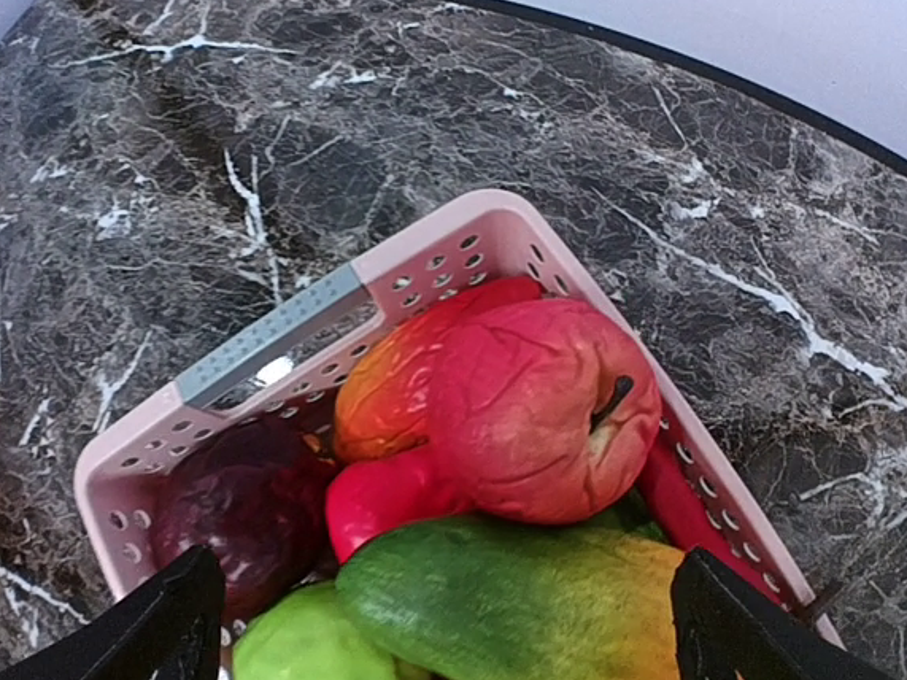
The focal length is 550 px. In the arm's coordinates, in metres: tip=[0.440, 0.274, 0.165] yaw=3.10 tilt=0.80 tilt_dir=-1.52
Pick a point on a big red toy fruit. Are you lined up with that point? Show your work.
Big red toy fruit: at (545, 394)
Spot straight below the gripper: (463, 564)
Offset right in the picture ≈ 0.021 m
Offset up in the picture ≈ 0.041 m
Picture right, in the arm's axes = (cos(yaw), sin(yaw)) = (cos(3.10), sin(3.10)) = (-0.999, 0.042)
Picture up, in the arm's axes = (-sin(yaw), cos(yaw)) = (-0.042, -0.999)
Move = offset right × picture right + offset up × picture up = 0.021 × (-0.999, 0.042) + 0.041 × (-0.042, -0.999) = (-0.023, -0.040) m
Target = tip + move = (0.440, 0.274) + (-0.023, -0.040) = (0.417, 0.234) m
Length of the move = √((-0.023)² + (-0.040)²) = 0.046 m
Lined up (within 0.02 m)? 0.046 ≥ 0.02, so no
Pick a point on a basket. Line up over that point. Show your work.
Basket: at (488, 235)
Spot straight below the gripper: (463, 564)
Offset right in the picture ≈ 0.007 m
Offset up in the picture ≈ 0.111 m
Picture right, in the arm's axes = (cos(yaw), sin(yaw)) = (cos(3.10), sin(3.10)) = (-0.999, 0.042)
Picture up, in the arm's axes = (-sin(yaw), cos(yaw)) = (-0.042, -0.999)
Move = offset right × picture right + offset up × picture up = 0.007 × (-0.999, 0.042) + 0.111 × (-0.042, -0.999) = (-0.012, -0.111) m
Target = tip + move = (0.440, 0.274) + (-0.012, -0.111) = (0.428, 0.163) m
Length of the move = √((-0.012)² + (-0.111)²) = 0.112 m
Lined up before the move (within 0.02 m)? 0.112 ≥ 0.02, so no
